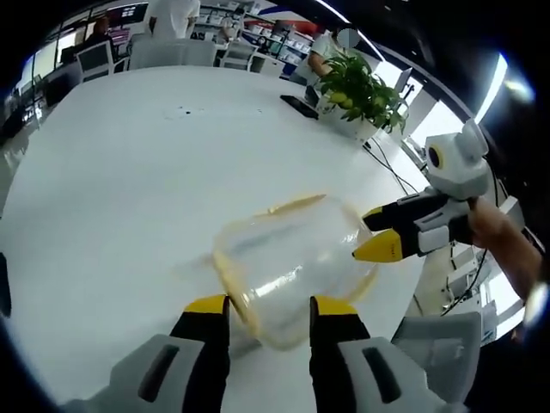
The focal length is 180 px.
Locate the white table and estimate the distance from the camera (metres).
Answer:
[129, 172], 0.198 metres

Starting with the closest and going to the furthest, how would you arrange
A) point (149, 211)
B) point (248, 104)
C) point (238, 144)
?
point (149, 211), point (238, 144), point (248, 104)

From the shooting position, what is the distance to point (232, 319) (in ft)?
0.51

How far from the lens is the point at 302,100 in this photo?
72.2 centimetres

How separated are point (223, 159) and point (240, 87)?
0.46 metres

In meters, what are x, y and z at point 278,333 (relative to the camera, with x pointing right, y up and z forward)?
(0.006, -0.118, 0.151)

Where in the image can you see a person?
[168,13]

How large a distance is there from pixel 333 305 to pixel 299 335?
10.0 centimetres

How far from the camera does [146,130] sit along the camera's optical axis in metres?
0.26

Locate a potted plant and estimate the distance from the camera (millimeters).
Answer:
(357, 90), 484 millimeters

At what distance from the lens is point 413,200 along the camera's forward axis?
0.555ft

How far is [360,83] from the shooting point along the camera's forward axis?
1.516 feet

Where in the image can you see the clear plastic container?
(288,254)

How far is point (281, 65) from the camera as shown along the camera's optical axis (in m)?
2.45

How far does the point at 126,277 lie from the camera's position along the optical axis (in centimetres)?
13.3

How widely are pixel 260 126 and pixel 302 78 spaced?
1.23m

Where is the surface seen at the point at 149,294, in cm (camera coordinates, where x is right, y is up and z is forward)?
(-12.1, -8.1, 13.6)

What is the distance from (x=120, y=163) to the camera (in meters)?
0.20

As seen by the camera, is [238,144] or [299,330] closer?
[299,330]

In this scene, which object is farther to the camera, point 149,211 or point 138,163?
point 138,163

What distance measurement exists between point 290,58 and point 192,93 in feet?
16.63
